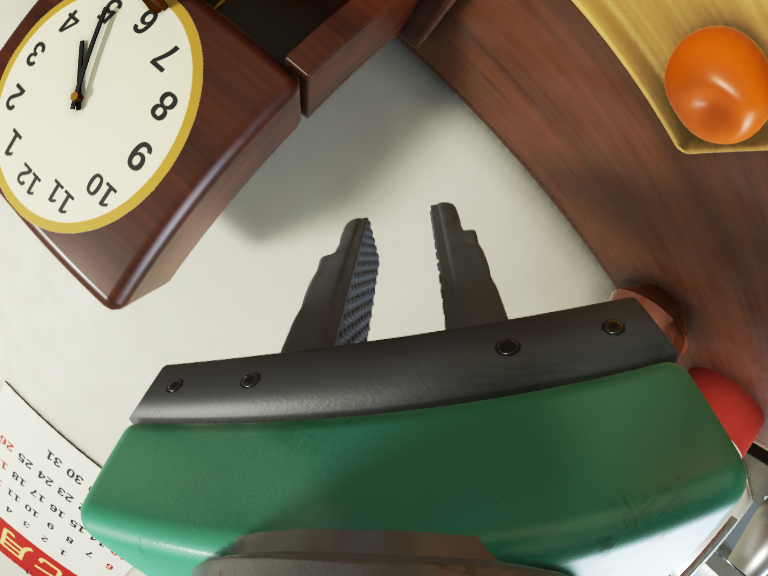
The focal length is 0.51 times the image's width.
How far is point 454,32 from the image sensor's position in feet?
0.934

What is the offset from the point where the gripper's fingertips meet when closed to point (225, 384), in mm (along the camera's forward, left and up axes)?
(-108, 42, -45)

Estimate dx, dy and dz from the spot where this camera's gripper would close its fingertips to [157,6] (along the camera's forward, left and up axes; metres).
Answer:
(-0.018, 0.145, 0.143)

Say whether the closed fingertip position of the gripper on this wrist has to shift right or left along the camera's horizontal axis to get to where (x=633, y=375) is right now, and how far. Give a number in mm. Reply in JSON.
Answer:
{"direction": "right", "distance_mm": 30}

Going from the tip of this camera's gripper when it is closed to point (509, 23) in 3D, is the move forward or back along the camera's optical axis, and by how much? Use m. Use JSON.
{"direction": "forward", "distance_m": 0.046}

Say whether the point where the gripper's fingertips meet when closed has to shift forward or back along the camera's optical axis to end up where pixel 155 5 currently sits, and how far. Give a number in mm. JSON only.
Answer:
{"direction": "back", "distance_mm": 20}

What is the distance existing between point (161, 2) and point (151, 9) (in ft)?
0.106

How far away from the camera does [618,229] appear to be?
0.352 m

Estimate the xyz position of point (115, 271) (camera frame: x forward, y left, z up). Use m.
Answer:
(0.200, 0.162, 0.010)

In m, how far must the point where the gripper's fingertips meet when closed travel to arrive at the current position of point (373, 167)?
0.232

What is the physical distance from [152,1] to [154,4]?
1.7 centimetres

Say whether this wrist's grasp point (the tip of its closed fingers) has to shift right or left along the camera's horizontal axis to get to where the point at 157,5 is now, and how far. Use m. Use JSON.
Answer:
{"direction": "left", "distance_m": 0.133}

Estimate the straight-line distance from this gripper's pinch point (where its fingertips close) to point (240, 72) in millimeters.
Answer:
135

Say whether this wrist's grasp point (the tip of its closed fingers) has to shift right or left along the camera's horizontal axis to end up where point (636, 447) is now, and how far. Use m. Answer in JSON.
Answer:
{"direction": "right", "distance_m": 0.024}

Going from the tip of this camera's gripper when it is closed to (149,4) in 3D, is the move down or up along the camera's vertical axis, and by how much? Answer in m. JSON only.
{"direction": "up", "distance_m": 0.140}

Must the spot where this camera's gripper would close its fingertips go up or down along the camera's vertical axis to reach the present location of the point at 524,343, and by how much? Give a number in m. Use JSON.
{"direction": "down", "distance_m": 0.035}

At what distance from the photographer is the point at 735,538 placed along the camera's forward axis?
1.188 m

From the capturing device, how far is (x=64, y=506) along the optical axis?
0.385 metres

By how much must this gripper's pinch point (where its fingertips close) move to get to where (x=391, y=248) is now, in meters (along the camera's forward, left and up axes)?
(0.229, 0.002, 0.016)
